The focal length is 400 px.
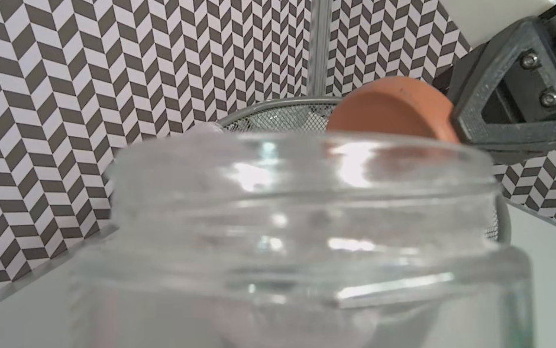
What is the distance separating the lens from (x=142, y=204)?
2.39 inches

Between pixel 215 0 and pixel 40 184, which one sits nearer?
pixel 40 184

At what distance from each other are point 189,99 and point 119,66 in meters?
0.129

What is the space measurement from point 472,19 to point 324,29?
58.5cm

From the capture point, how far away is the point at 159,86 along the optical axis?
557 mm

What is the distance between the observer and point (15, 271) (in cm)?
50.7

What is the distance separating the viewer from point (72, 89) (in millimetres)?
467

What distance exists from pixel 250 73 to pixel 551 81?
535 millimetres

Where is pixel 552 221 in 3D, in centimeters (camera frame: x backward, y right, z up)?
(-68.5, 46.8, -7.2)

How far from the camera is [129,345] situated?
49mm

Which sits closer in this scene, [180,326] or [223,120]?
[180,326]

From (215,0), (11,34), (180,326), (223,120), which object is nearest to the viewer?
(180,326)

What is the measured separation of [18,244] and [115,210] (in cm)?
53.0

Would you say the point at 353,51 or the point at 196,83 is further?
the point at 353,51

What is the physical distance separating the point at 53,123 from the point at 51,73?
0.190ft

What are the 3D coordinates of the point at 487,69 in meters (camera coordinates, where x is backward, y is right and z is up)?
(-0.195, 0.104, 0.049)

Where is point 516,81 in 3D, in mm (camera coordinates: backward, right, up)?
(-206, 125, 46)

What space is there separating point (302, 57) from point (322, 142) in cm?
74.3

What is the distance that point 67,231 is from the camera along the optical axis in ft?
1.766

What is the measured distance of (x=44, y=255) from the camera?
52.8 cm

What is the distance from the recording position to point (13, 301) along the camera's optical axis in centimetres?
48.9

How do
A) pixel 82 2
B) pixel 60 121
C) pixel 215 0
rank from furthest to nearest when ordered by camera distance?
1. pixel 215 0
2. pixel 60 121
3. pixel 82 2

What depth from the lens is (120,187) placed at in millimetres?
65
